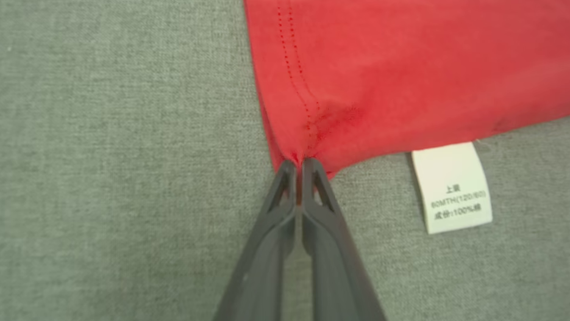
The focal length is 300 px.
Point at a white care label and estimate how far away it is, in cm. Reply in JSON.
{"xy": [449, 168], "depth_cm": 11.3}
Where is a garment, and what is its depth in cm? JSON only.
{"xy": [444, 36], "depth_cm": 13.4}
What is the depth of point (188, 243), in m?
0.092
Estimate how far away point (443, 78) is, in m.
0.125
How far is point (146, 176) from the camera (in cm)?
9.6
